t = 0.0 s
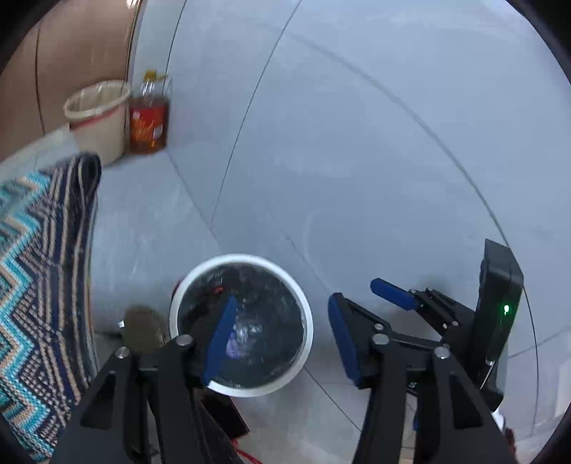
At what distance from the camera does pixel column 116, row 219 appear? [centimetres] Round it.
approx. 56 cm
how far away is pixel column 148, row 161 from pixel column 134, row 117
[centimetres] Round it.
approx. 20 cm
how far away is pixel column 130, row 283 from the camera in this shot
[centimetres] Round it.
approx. 50 cm
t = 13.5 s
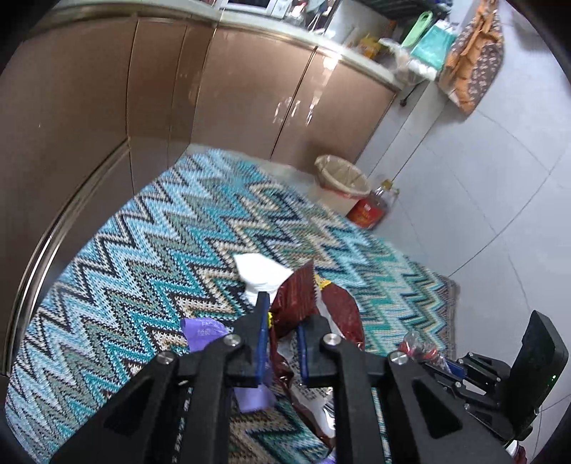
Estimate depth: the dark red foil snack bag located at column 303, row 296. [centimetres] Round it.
approx. 10 cm
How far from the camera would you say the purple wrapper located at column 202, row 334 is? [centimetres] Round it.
approx. 15 cm
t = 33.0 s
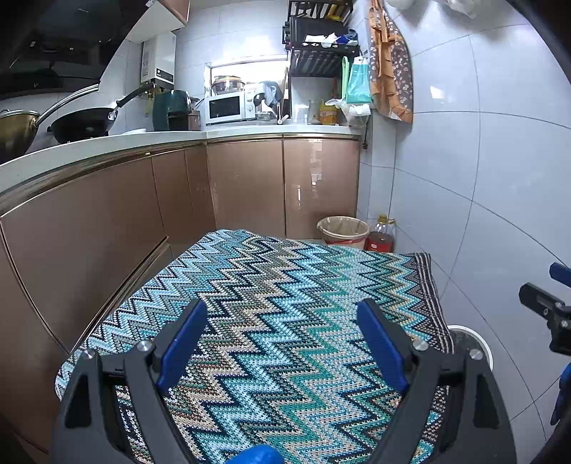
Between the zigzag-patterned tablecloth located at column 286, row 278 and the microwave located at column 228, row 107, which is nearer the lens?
the zigzag-patterned tablecloth
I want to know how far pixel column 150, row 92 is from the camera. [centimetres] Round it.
approx. 112 cm
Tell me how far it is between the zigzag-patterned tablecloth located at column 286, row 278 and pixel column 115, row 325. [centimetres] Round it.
approx. 35 cm
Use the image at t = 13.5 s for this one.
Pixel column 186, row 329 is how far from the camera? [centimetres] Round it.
approx. 15 cm
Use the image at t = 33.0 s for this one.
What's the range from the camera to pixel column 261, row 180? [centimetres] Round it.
approx. 125 cm
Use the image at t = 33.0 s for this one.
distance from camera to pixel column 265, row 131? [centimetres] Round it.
approx. 112 cm
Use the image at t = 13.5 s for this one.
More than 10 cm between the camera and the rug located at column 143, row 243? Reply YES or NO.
YES
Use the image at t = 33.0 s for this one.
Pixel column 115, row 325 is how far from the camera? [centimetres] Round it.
approx. 29 cm
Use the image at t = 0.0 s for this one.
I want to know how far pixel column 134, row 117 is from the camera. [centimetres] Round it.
approx. 56 cm
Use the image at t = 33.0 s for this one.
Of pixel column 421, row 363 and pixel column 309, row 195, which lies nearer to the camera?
pixel column 421, row 363
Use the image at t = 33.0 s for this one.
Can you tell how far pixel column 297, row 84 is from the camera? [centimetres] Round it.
approx. 144 cm
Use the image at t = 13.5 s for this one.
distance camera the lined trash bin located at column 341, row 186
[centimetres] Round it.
approx. 86 cm
